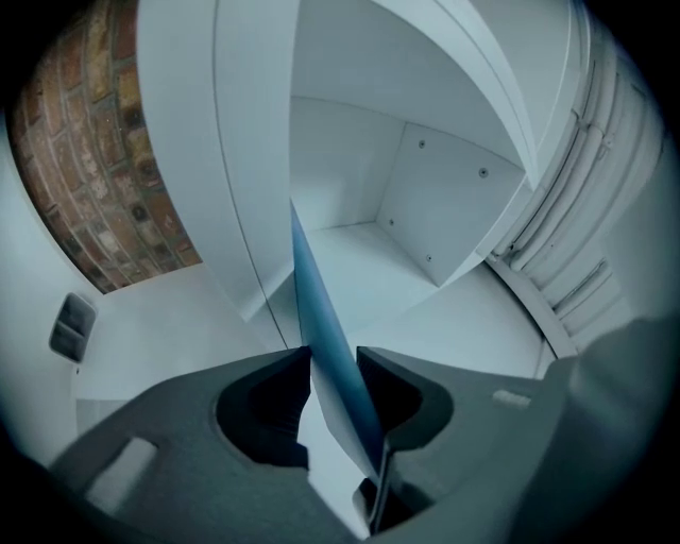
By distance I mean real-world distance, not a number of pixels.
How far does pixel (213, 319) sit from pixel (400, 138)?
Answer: The Euclidean distance from pixel (400, 138) to pixel (213, 319) measures 482 mm.
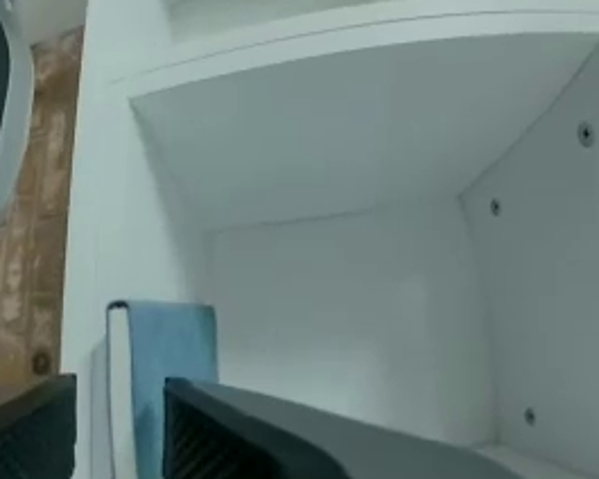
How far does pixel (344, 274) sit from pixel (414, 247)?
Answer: The Euclidean distance from pixel (414, 247) to pixel (344, 274) measures 80 mm.
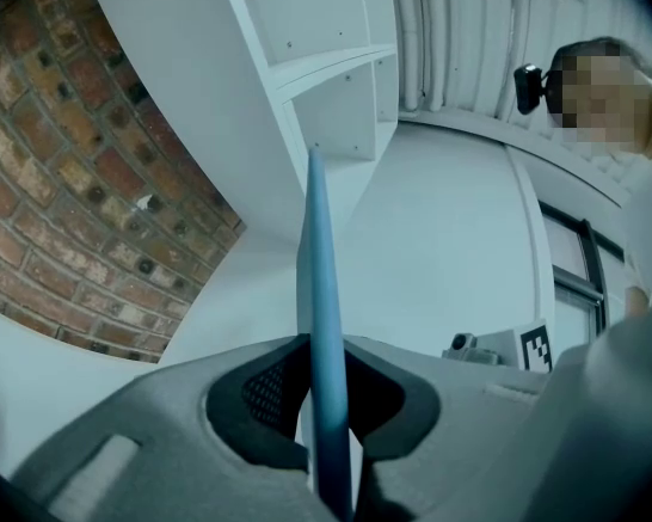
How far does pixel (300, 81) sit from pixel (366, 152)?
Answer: The Euclidean distance from pixel (366, 152) to pixel (300, 81) measures 355 mm.
